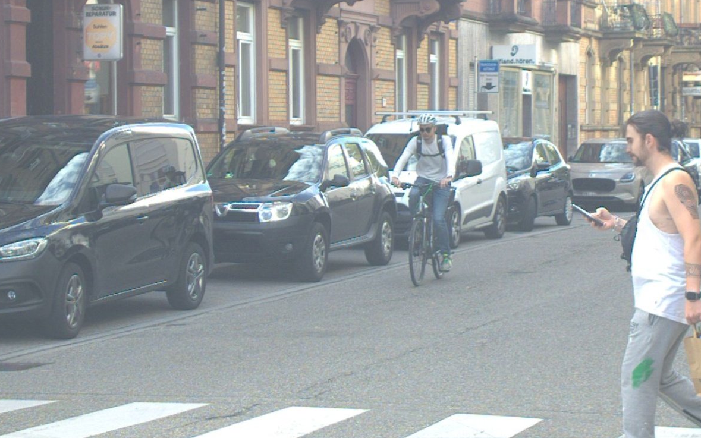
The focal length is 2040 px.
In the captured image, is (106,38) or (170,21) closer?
(106,38)

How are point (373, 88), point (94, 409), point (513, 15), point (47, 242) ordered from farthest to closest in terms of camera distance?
point (513, 15) > point (373, 88) > point (47, 242) > point (94, 409)

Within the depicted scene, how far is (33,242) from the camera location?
638 inches

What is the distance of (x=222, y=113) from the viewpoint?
105ft

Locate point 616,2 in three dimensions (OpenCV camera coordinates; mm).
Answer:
(7997, -6471, 61658)

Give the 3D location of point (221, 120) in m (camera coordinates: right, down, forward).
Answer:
(-2.03, -1.55, 32.07)

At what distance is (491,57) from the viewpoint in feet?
154

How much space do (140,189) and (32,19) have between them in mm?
8769

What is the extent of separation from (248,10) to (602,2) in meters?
24.6

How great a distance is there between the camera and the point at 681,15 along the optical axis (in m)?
66.9

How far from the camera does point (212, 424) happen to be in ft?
36.9

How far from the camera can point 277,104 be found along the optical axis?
3470 centimetres

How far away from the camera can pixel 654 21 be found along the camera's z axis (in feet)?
205

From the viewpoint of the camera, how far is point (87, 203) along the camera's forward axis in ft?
56.0

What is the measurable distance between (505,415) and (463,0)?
104 ft

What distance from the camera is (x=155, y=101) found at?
29.4m

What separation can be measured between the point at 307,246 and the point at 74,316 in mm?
5977

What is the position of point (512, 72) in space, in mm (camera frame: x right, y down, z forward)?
(3703, -3324, 46623)

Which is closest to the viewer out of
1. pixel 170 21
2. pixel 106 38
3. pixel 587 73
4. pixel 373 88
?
pixel 106 38

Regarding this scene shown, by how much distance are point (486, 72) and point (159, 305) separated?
28174 mm

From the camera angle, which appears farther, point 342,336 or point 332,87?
point 332,87

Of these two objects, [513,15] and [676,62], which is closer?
[513,15]

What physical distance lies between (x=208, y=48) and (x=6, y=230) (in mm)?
15592
